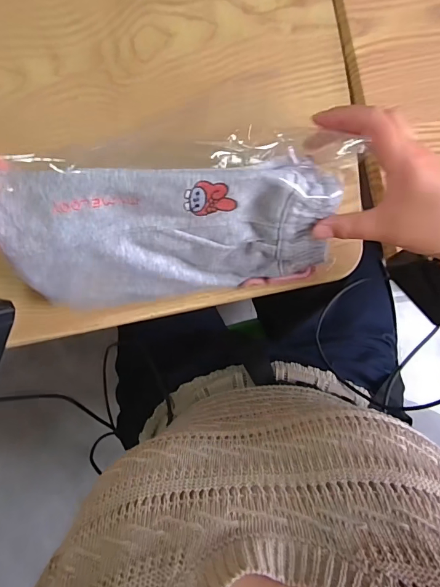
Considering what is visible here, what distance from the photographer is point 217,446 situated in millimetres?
261

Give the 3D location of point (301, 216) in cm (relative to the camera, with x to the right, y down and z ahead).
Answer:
(6.1, -5.7, 29.3)

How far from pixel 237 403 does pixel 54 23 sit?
1.437 feet

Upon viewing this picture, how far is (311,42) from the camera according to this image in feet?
1.346

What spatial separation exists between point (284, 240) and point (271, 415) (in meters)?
0.141

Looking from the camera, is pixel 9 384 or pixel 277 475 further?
pixel 9 384

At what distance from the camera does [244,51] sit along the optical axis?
408 mm

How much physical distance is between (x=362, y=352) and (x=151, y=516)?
1.377 ft

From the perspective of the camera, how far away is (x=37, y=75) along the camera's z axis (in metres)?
0.416

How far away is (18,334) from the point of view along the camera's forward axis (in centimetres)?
38.6

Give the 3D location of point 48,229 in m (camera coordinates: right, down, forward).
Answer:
(-0.123, -0.045, 0.276)

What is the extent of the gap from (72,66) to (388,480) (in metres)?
0.472

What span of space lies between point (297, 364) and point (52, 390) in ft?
2.874

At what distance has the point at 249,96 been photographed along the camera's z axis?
402mm

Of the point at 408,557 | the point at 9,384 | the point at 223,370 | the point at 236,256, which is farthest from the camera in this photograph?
the point at 9,384

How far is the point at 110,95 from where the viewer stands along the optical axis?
0.413 m

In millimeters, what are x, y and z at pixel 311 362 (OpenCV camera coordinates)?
(121, 91, 513)

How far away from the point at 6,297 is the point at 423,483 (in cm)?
37.1

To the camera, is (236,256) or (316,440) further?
(236,256)

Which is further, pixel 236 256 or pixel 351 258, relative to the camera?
pixel 351 258

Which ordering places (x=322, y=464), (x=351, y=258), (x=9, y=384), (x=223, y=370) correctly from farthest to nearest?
(x=9, y=384)
(x=223, y=370)
(x=351, y=258)
(x=322, y=464)

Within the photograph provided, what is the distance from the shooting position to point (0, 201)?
0.266m

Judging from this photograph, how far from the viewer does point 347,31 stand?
0.407m
